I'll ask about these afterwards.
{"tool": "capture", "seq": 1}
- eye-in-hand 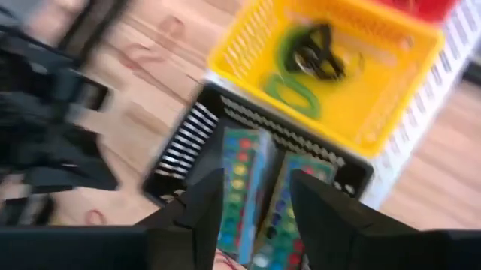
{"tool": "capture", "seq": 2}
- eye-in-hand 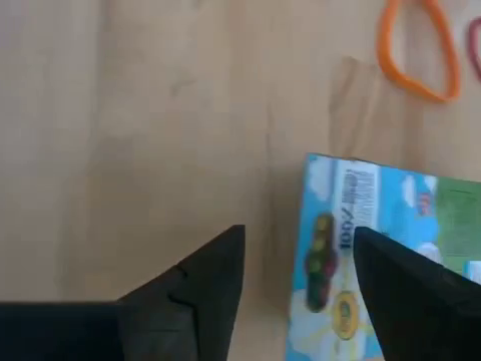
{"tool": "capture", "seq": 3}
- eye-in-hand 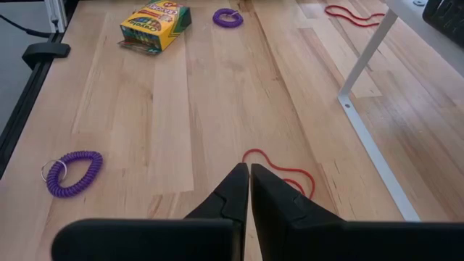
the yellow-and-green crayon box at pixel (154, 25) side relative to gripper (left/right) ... left
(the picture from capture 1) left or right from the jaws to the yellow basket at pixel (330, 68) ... right
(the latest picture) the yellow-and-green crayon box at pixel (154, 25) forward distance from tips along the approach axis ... 30.4 centimeters
